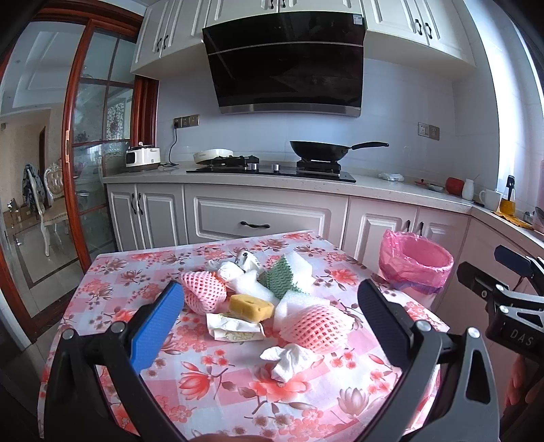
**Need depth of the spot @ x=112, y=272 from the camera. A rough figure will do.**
The spot @ x=112, y=272 sits about 455 mm away.

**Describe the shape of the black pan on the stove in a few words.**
Round with a long handle

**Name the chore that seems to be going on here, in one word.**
Cleaning

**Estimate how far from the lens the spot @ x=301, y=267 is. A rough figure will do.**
The depth is 425 mm.

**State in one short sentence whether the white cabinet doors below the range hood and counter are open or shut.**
The cabinet doors are shut.

